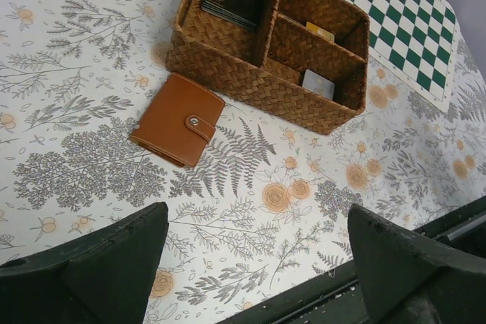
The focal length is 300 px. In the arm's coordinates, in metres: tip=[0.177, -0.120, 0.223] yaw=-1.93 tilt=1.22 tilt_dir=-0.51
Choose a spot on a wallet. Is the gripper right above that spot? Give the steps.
Wallet: at (172, 132)
Where the gripper would land: (182, 242)
Gap right in the image ≈ -0.024 m
Gap up in the image ≈ 0.123 m
Image right, in the arm's axes = (cos(yaw), sin(yaw)) = (cos(-1.93), sin(-1.93)) = (-0.352, -0.936)
Image up, in the arm's axes = (-sin(yaw), cos(yaw)) = (0.936, -0.352)
Move = gap right × image right + gap up × image up = -0.024 × (-0.352, -0.936) + 0.123 × (0.936, -0.352) = (0.124, -0.021) m
Goal = tip + move = (0.177, -0.120) + (0.124, -0.021) = (0.301, -0.141) m
Length of the move = √(0.124² + (-0.021)²) = 0.126 m
Lined up (within 0.02 m)? 0.126 ≥ 0.02, so no
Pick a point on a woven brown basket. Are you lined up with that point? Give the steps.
Woven brown basket: at (214, 52)
Where the gripper would land: (182, 242)
Gap right in the image ≈ 0.006 m
Gap up in the image ≈ 0.203 m
Image right, in the arm's axes = (cos(yaw), sin(yaw)) = (cos(-1.93), sin(-1.93)) = (-0.352, -0.936)
Image up, in the arm's axes = (-sin(yaw), cos(yaw)) = (0.936, -0.352)
Move = gap right × image right + gap up × image up = 0.006 × (-0.352, -0.936) + 0.203 × (0.936, -0.352) = (0.188, -0.077) m
Goal = tip + move = (0.177, -0.120) + (0.188, -0.077) = (0.365, -0.197) m
Length of the move = √(0.188² + (-0.077)²) = 0.203 m
Lined up (within 0.02 m)? 0.203 ≥ 0.02, so no
